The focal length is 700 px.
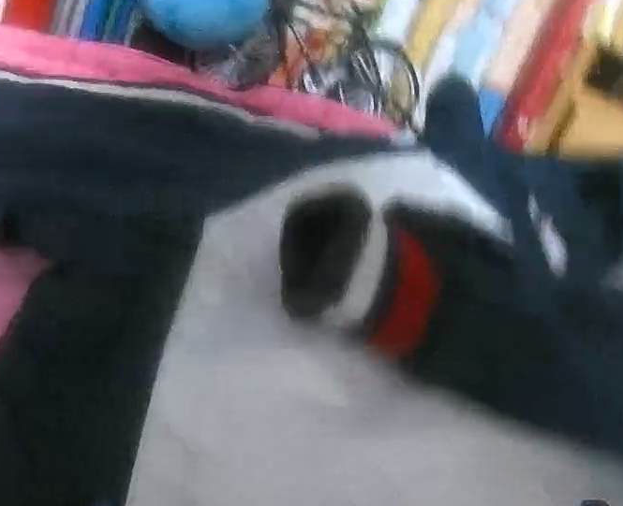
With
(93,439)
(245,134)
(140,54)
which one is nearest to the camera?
(93,439)

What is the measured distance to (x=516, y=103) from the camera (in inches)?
19.95

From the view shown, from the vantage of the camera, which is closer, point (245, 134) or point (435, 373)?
point (435, 373)

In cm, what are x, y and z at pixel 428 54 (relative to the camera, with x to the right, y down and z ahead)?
(8.6, -15.1, 50.8)

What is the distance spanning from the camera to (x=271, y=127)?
1.238 feet

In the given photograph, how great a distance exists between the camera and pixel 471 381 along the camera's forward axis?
23.0 cm

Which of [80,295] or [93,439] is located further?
[80,295]

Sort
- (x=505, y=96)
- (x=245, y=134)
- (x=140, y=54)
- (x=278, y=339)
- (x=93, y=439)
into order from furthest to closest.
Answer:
(x=505, y=96)
(x=140, y=54)
(x=245, y=134)
(x=278, y=339)
(x=93, y=439)

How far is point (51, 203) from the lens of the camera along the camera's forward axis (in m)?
0.209

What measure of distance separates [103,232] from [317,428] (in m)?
0.089

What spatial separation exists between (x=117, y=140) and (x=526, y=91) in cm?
32.2

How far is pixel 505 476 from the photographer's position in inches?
7.89

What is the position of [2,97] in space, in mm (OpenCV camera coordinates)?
(-149, -78, 310)

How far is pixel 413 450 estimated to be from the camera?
19.7 cm

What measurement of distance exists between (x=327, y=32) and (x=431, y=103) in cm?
10.0

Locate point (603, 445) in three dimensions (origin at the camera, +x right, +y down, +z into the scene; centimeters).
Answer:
(10.6, 6.8, 23.1)

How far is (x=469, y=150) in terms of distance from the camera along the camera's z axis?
1.331 feet

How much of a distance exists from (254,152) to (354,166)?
55 millimetres

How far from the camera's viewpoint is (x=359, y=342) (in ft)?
0.768

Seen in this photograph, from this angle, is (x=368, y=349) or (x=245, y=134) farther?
(x=245, y=134)

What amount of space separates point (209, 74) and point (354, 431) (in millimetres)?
309

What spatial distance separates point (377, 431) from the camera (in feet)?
0.655

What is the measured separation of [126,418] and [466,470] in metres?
0.100
